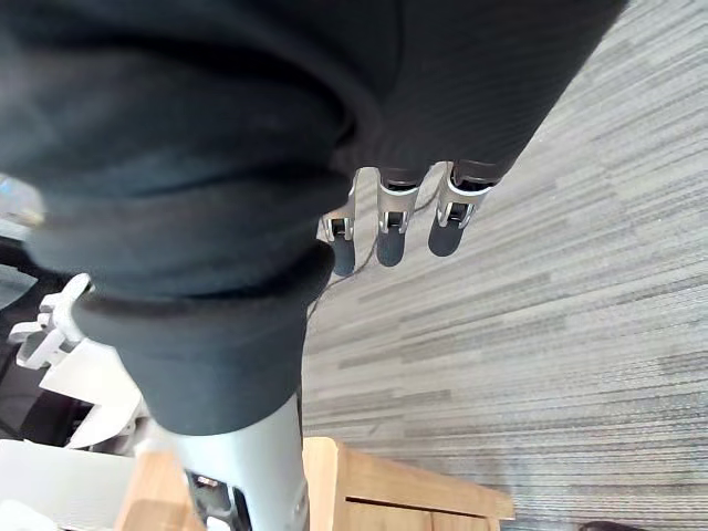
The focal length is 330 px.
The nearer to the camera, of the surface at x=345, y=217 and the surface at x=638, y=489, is the surface at x=345, y=217.
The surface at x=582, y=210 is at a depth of 0.672 m.
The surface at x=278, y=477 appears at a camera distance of 0.080 m.
